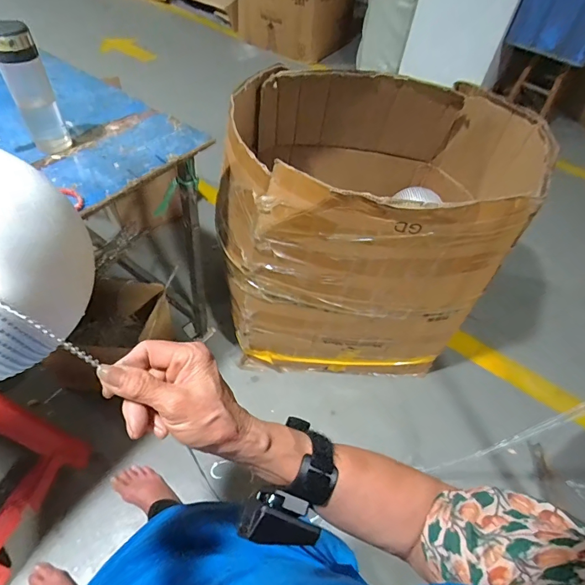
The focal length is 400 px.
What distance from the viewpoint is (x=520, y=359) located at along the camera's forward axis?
5.136ft

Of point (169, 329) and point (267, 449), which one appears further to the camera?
point (169, 329)

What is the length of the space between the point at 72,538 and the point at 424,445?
3.293 ft

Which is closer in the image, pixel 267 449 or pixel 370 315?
pixel 267 449

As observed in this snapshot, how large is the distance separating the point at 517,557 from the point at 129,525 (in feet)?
3.350

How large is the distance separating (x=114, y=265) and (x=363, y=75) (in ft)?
3.426

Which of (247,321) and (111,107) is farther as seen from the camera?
(247,321)

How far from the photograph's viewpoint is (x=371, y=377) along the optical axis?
133.2 cm

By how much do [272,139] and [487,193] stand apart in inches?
28.10

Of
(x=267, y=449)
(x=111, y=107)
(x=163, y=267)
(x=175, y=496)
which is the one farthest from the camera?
(x=163, y=267)

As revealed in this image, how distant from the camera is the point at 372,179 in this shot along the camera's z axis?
59.87 inches

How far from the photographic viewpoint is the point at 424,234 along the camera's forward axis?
0.781 m

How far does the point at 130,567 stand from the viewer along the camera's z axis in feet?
2.023

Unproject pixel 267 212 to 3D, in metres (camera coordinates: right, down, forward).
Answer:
(-0.051, -0.164, 0.818)

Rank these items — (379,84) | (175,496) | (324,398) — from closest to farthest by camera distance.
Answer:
(175,496) < (379,84) < (324,398)

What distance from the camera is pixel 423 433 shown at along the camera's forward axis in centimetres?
127.2

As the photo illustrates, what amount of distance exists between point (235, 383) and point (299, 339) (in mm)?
304

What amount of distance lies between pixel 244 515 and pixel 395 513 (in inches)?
4.92

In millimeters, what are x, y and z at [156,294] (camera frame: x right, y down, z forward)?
(-404, 6, 1183)

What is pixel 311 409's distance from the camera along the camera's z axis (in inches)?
49.13

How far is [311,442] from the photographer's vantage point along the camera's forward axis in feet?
1.082

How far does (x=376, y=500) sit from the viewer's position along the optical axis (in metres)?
0.330

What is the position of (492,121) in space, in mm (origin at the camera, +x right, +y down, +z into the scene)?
(565, -482, 1123)
